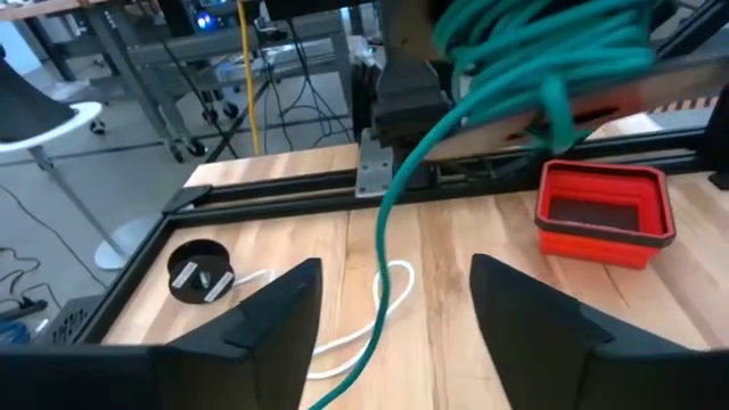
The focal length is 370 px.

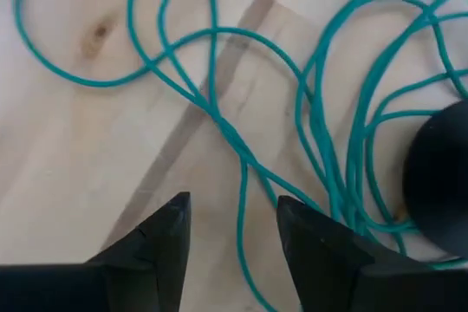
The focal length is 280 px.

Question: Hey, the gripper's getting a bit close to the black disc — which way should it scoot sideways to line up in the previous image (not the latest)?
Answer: left

